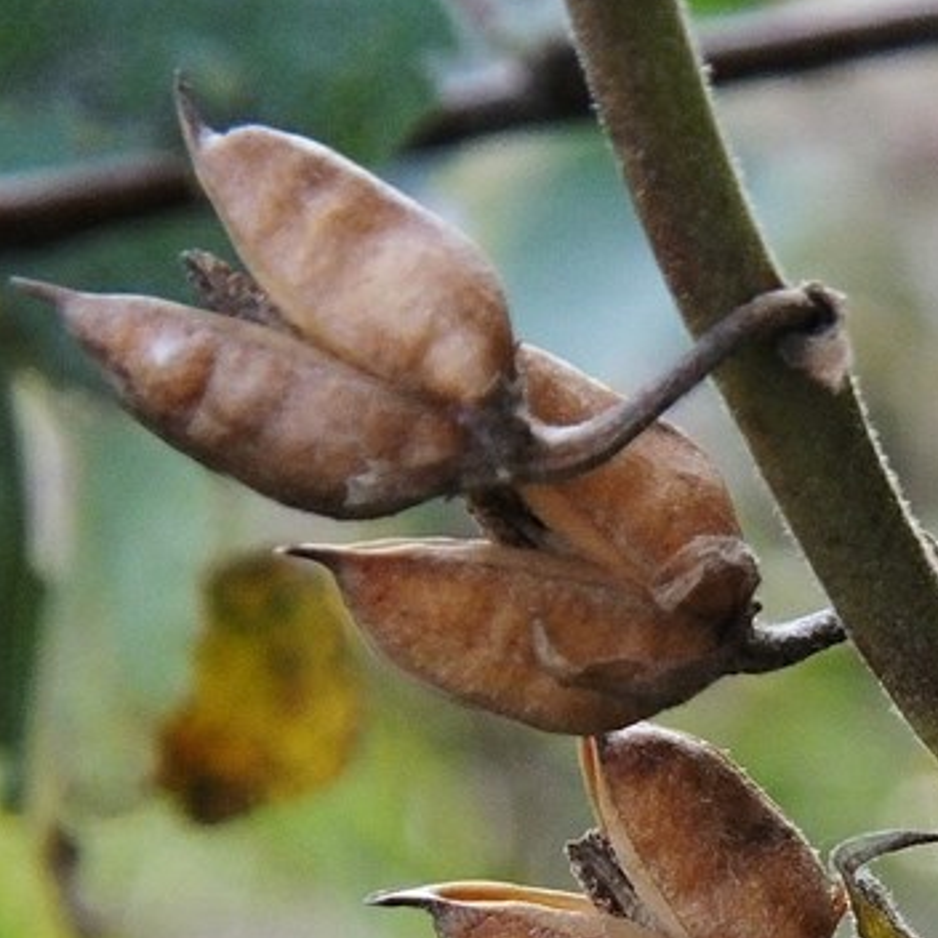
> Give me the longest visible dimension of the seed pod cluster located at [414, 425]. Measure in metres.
0.021
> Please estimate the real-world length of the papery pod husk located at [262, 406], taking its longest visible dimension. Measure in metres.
0.013
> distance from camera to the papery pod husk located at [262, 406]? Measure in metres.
0.100
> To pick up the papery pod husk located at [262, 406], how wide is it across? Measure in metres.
0.004
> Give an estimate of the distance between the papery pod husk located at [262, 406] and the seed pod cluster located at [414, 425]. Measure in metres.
0.004
